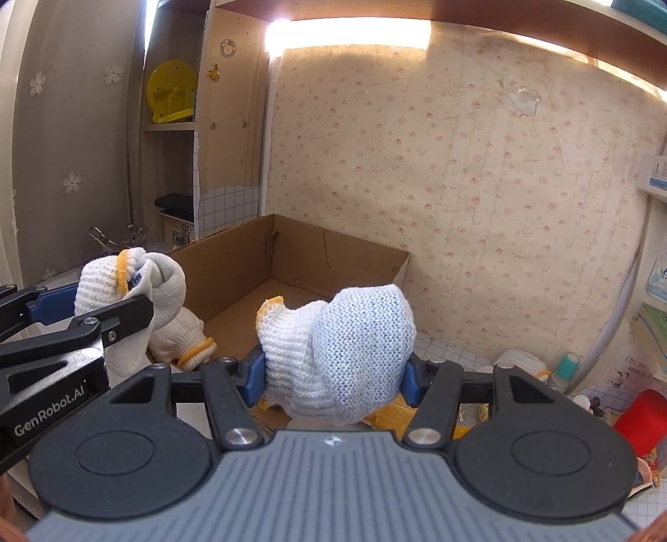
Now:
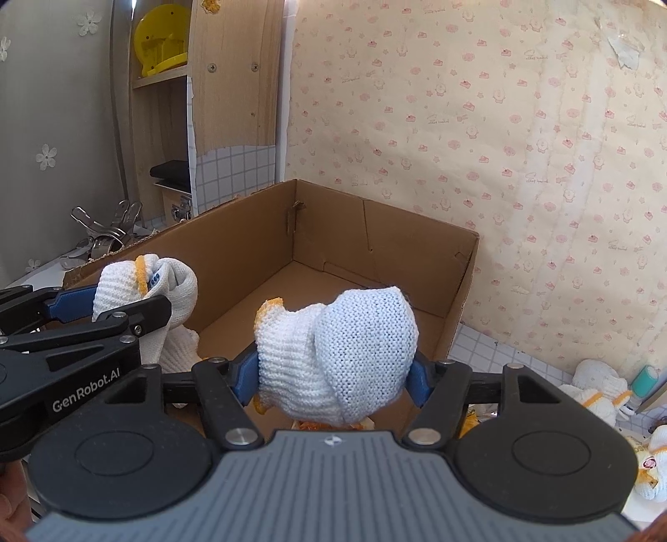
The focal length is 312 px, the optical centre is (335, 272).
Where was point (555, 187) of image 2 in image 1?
[465, 214]
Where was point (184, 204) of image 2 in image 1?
[184, 230]
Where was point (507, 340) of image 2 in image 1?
[441, 337]
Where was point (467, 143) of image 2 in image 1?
[399, 186]
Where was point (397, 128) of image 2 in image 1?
[349, 176]
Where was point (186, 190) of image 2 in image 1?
[188, 219]
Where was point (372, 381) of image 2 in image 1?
moved
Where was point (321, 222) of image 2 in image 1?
[293, 247]
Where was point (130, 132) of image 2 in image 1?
[139, 168]
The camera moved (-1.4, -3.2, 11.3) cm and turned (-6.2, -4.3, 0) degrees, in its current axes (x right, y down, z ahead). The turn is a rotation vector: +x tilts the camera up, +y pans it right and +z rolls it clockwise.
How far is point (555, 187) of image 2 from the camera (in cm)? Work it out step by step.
Match in image 1: (465, 214)
Lens distortion: too large to triangulate
Estimated depth ≈ 22.8 cm
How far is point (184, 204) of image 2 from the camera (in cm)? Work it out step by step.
Match in image 1: (184, 230)
Lens distortion: too large to triangulate
Estimated depth ≈ 41.3 cm
